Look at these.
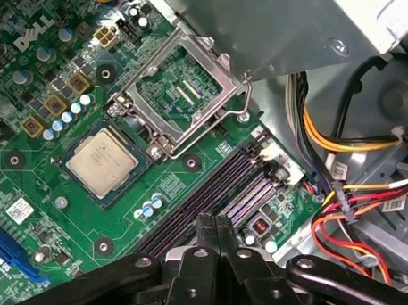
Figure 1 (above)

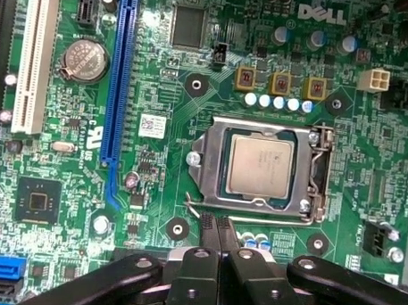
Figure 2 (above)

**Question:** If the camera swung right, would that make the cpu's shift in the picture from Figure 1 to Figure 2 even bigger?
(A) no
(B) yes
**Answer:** (A)

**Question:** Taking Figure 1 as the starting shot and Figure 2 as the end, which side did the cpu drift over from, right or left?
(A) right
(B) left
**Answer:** (B)

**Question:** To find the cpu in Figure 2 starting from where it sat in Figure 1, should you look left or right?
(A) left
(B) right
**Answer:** (B)

